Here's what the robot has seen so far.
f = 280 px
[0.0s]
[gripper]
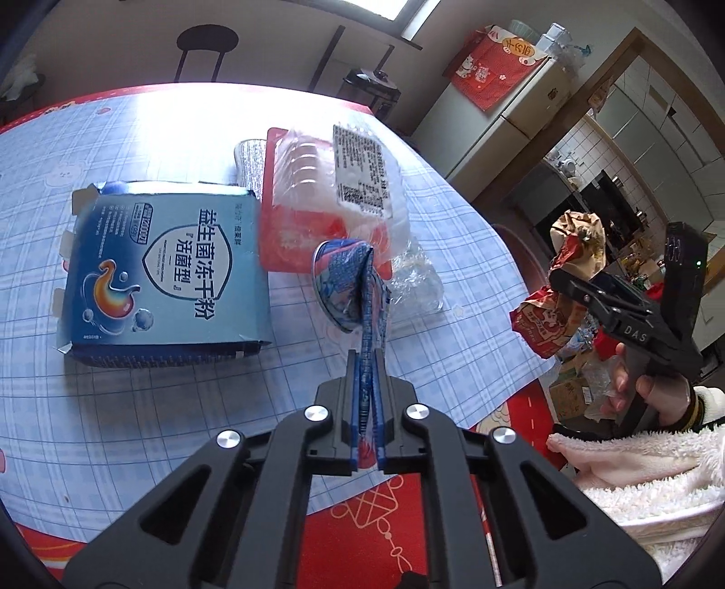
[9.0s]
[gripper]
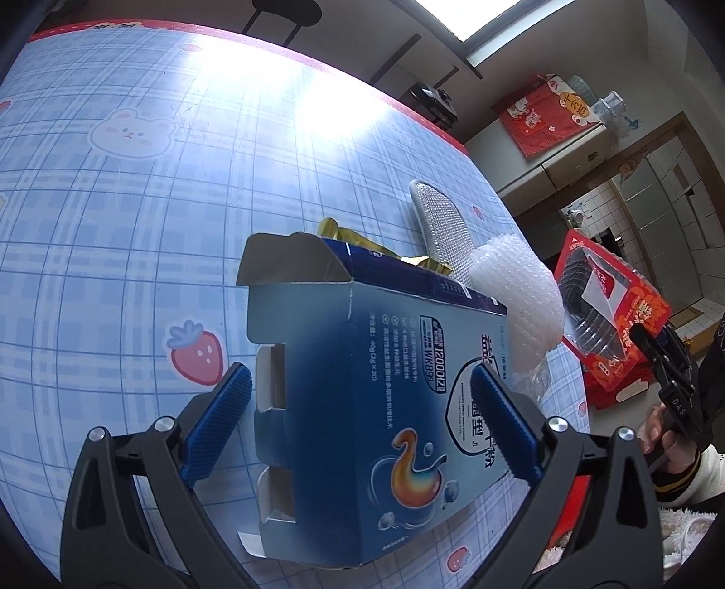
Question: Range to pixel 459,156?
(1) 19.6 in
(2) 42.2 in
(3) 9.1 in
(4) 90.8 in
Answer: (1)

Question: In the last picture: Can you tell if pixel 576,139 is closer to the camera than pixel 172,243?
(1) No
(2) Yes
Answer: (1)

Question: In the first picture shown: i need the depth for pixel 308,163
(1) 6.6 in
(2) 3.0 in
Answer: (1)

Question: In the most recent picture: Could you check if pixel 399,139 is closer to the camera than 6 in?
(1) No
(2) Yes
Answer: (1)

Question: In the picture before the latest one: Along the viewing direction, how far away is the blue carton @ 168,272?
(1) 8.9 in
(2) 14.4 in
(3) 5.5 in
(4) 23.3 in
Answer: (3)

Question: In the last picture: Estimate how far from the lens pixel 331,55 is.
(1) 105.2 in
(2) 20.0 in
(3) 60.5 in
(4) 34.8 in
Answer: (4)

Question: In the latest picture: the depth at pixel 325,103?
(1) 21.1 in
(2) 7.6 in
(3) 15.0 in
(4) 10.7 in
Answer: (4)

